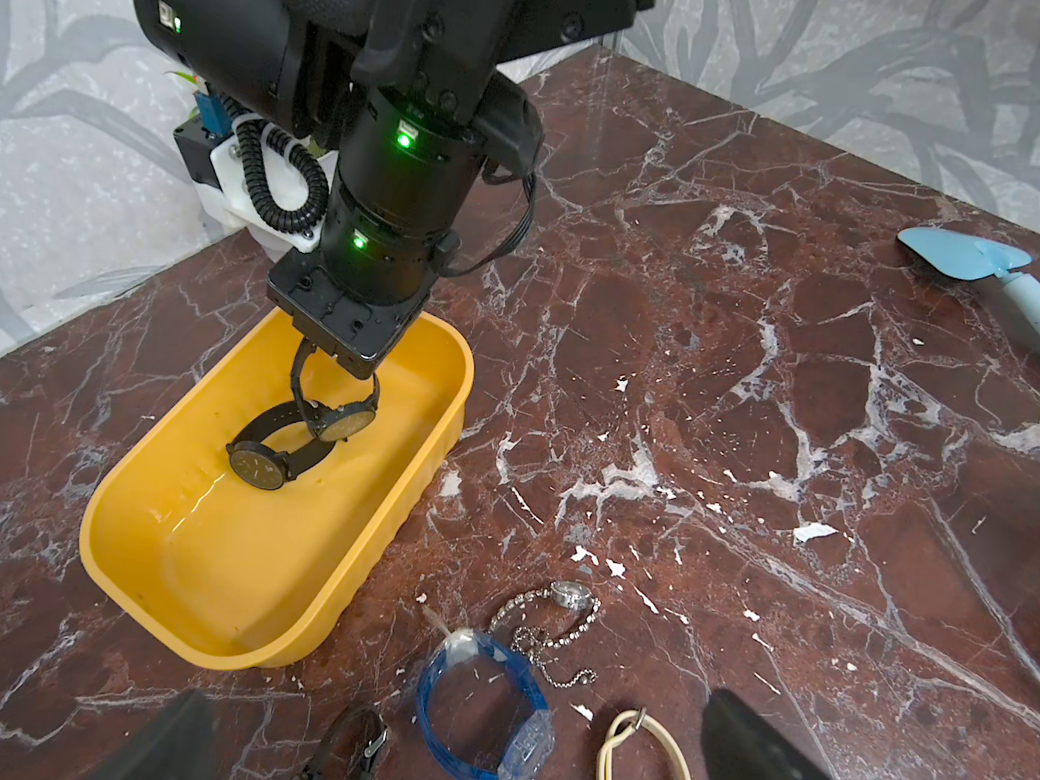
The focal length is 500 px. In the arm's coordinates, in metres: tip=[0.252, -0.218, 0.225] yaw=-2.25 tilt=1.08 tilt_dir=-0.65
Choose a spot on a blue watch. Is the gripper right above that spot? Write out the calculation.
Blue watch: at (482, 718)
Spot straight below the gripper: (482, 774)
Gap right in the picture ≈ 0.001 m
Gap up in the picture ≈ 0.026 m
Picture right, in the arm's axes = (cos(yaw), sin(yaw)) = (cos(-2.25), sin(-2.25)) = (-0.628, -0.778)
Picture up, in the arm's axes = (-sin(yaw), cos(yaw)) = (0.778, -0.628)
Move = gap right * picture right + gap up * picture up = 0.001 * (-0.628, -0.778) + 0.026 * (0.778, -0.628) = (0.020, -0.017) m
Target = tip + move = (0.252, -0.218) + (0.020, -0.017) = (0.272, -0.235) m
Length of the move = sqrt(0.020^2 + (-0.017)^2) = 0.026 m
Lined up (within 0.02 m)? 0.026 >= 0.02, so no
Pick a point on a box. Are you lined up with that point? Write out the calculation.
Box: at (261, 576)
Spot straight below the gripper: (482, 774)
Gap right in the picture ≈ -0.144 m
Gap up in the picture ≈ 0.105 m
Picture right, in the arm's axes = (cos(yaw), sin(yaw)) = (cos(-2.25), sin(-2.25)) = (-0.628, -0.778)
Picture up, in the arm's axes = (-sin(yaw), cos(yaw)) = (0.778, -0.628)
Move = gap right * picture right + gap up * picture up = -0.144 * (-0.628, -0.778) + 0.105 * (0.778, -0.628) = (0.172, 0.046) m
Target = tip + move = (0.252, -0.218) + (0.172, 0.046) = (0.424, -0.172) m
Length of the move = sqrt(0.172^2 + 0.046^2) = 0.178 m
Lined up (within 0.02 m)? 0.178 >= 0.02, so no
